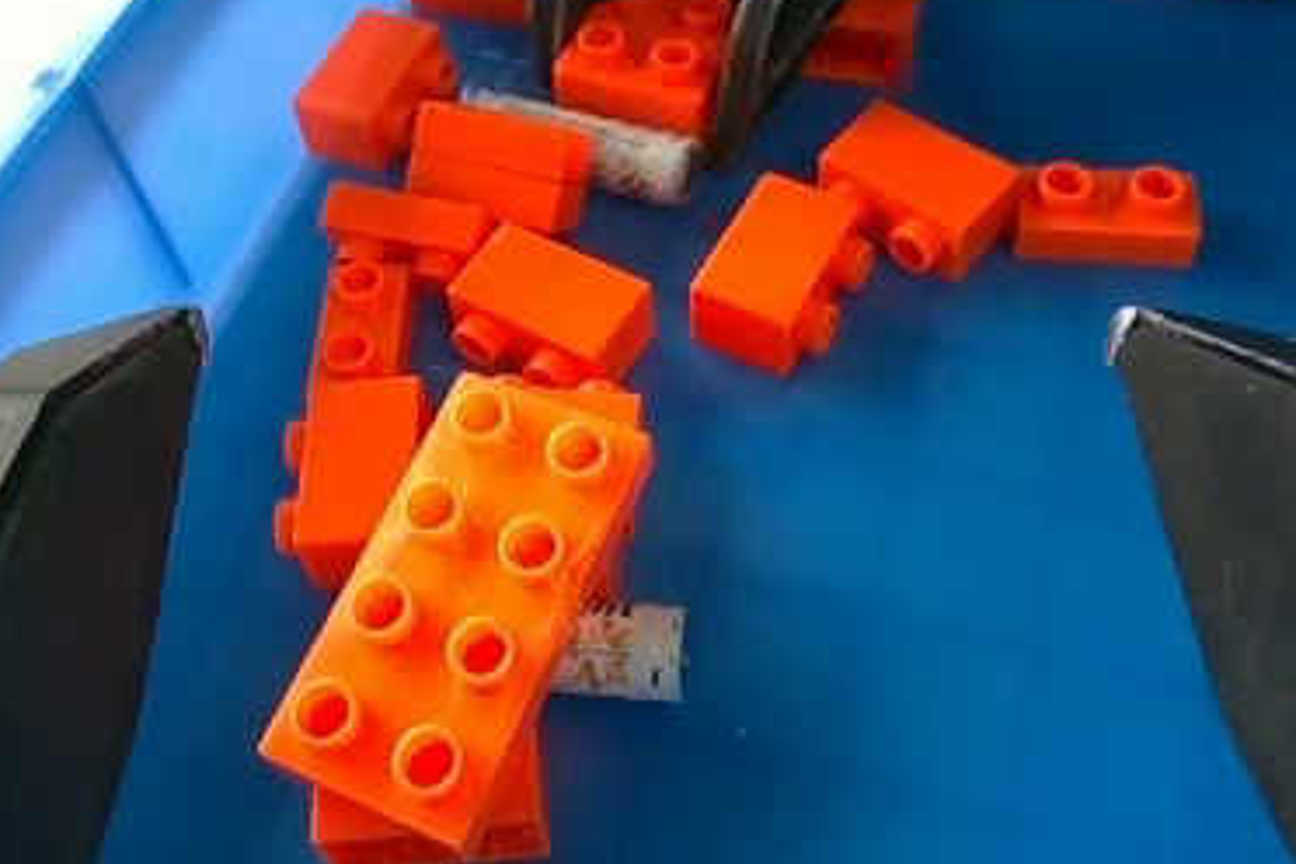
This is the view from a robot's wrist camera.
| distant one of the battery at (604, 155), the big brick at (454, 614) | battery |
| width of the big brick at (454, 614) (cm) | 3.0 |
